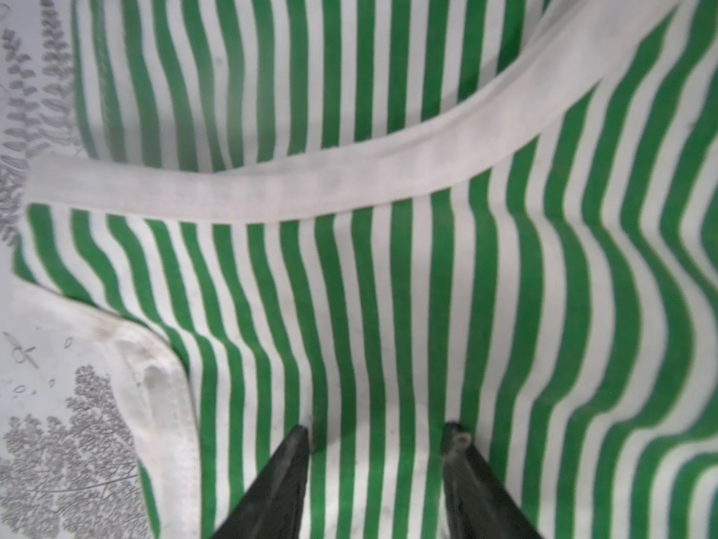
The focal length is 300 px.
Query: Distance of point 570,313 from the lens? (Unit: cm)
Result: The depth of point 570,313 is 7.6 cm.
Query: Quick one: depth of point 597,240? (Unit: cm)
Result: From the lens, point 597,240 is about 7.4 cm away.
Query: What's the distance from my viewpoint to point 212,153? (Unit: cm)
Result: The camera is separated from point 212,153 by 10.1 cm.
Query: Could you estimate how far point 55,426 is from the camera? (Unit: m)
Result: The depth of point 55,426 is 0.140 m.
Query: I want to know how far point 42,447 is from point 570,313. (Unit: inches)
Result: The distance of point 42,447 from point 570,313 is about 8.6 in.
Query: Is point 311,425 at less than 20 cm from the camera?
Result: yes
